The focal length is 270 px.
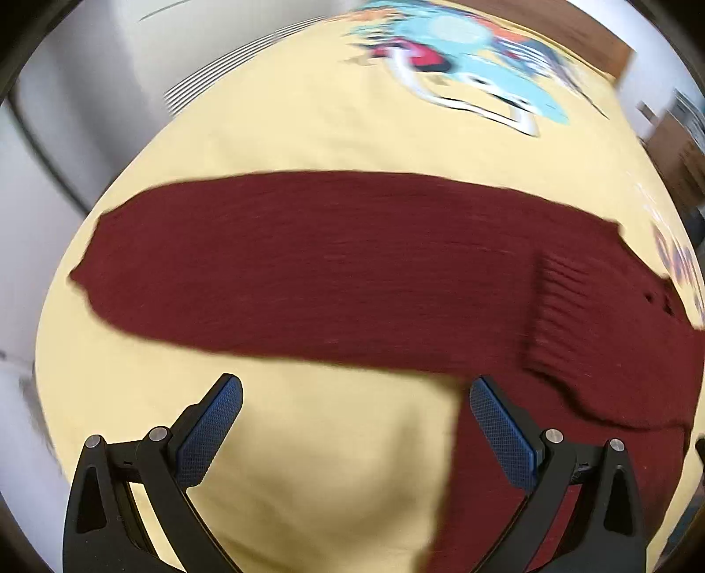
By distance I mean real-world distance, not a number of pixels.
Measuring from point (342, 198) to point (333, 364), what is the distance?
118 mm

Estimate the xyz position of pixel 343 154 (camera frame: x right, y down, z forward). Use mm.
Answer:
(-11, -130, 221)

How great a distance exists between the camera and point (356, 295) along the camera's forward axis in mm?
165

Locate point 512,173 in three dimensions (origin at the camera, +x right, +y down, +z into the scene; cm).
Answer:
(16.1, -12.9, 22.4)

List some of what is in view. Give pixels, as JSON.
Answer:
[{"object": "ribbed band", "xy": [555, 318]}]

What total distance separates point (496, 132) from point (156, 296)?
1.278ft

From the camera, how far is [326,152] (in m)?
0.221

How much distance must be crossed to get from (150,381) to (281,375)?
10.2cm

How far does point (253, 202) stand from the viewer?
19.2 cm

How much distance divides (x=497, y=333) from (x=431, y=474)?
9.8 centimetres

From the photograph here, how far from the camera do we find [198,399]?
14.4 cm

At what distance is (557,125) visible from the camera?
11.64 inches

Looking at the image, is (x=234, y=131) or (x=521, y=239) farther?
(x=234, y=131)

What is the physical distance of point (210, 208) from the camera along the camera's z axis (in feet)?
0.628

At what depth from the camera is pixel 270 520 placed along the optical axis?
0.118 meters

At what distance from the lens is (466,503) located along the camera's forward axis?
122 millimetres

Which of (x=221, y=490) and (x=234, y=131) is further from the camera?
(x=234, y=131)

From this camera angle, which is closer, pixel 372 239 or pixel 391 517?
pixel 391 517
